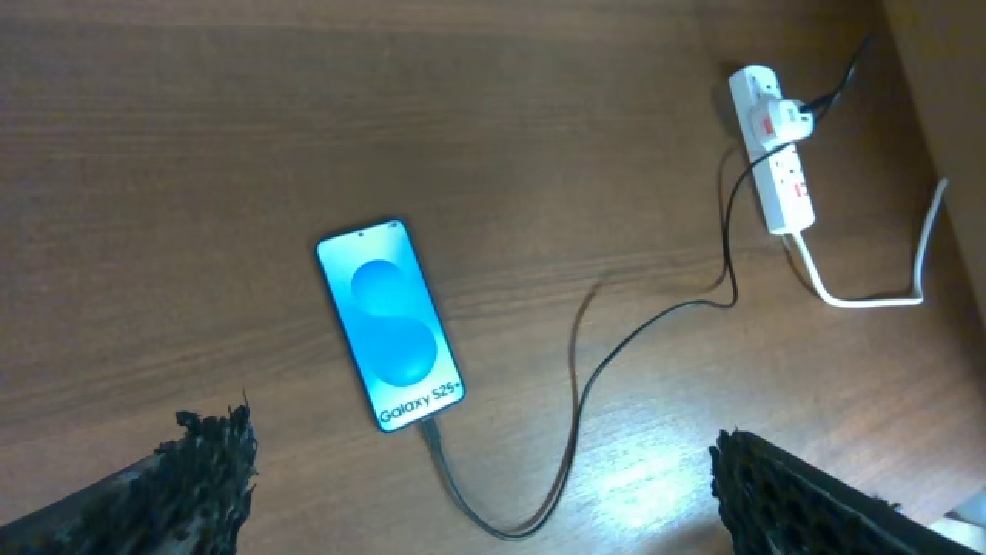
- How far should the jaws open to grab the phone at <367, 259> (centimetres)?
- 7.4 centimetres
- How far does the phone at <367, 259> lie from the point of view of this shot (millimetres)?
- 398 millimetres
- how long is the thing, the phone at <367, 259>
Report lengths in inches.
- 6.2 inches
